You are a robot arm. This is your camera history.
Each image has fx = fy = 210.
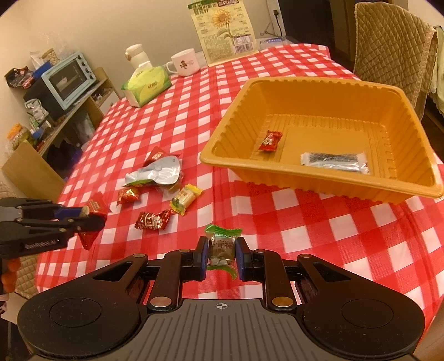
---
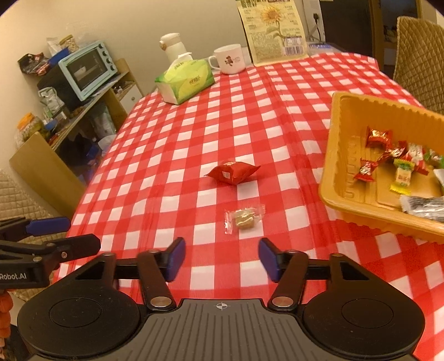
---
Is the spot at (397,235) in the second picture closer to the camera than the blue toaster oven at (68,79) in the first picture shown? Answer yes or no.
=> Yes
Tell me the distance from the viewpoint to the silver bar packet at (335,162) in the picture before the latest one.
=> 22.1 centimetres
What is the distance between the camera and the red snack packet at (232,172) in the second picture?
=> 25.8 centimetres
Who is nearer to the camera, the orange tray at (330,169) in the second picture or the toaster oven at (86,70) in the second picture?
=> The orange tray
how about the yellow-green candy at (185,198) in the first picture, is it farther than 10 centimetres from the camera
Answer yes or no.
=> Yes
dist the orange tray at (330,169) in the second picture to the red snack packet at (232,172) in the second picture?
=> 12.2 centimetres
